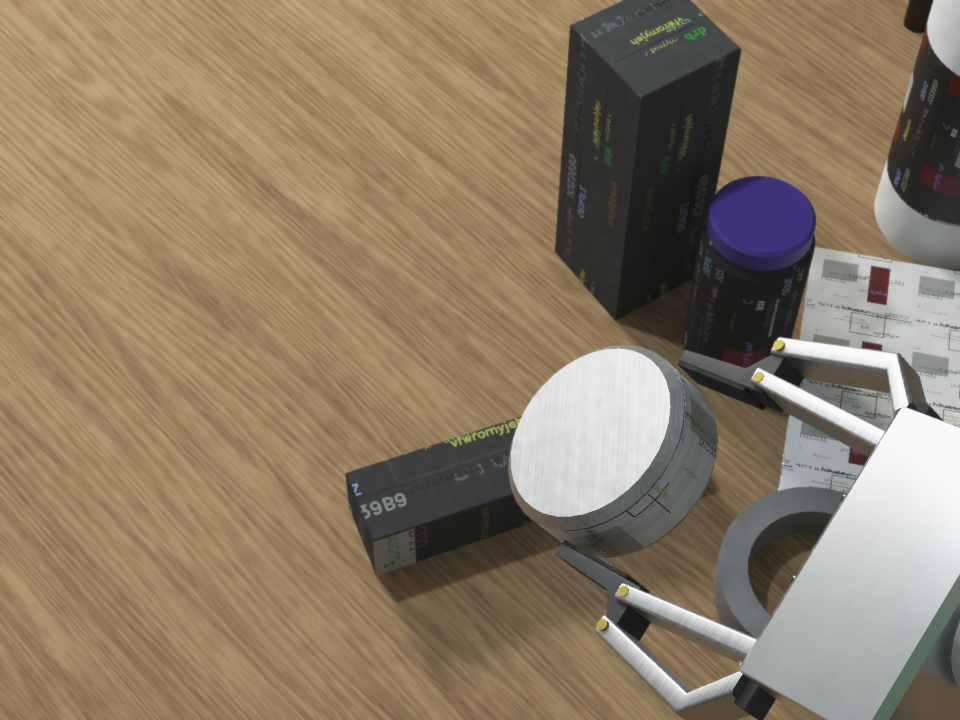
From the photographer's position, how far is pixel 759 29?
1203 millimetres

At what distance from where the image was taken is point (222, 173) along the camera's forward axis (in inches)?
44.24

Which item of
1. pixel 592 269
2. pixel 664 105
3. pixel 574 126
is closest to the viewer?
pixel 664 105

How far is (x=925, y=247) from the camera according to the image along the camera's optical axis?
3.524 feet

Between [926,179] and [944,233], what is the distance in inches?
1.68

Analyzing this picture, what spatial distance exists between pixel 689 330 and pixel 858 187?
18.5 cm

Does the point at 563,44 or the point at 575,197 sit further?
the point at 563,44

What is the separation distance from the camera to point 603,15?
0.93 meters

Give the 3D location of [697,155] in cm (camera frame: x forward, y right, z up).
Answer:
(97.3, 12.1, 11.4)

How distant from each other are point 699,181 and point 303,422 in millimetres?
266

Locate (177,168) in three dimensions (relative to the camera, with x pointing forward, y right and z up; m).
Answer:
(1.126, -0.195, 0.123)

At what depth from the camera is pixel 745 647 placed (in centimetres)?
62.1

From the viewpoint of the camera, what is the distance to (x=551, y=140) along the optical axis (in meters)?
1.14

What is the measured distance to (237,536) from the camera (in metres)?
0.97

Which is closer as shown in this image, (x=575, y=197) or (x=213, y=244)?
(x=575, y=197)

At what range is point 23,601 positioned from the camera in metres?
0.95

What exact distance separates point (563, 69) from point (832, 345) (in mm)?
552
